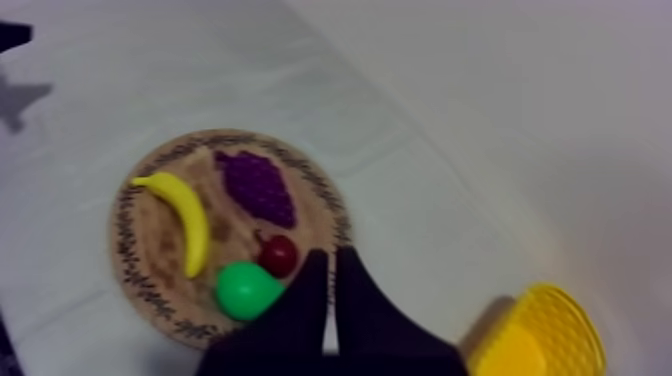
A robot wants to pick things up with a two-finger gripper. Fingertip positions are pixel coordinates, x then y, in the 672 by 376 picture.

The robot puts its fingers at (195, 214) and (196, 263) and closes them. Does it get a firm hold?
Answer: No

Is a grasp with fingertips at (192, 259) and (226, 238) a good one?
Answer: No

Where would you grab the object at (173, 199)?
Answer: [[168, 220], [202, 202]]

